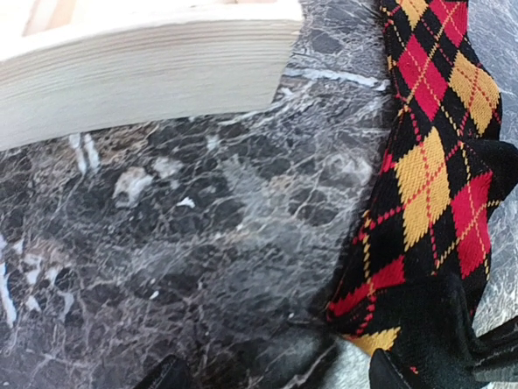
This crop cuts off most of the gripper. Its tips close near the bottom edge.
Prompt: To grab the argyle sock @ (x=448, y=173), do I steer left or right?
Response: right

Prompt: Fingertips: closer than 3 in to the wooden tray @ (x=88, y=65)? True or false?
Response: False.

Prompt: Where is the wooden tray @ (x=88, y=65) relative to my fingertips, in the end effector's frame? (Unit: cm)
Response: left 5.3, up 9.7, forward 1.3

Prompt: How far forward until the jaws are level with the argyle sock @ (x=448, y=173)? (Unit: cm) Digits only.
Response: 5.9

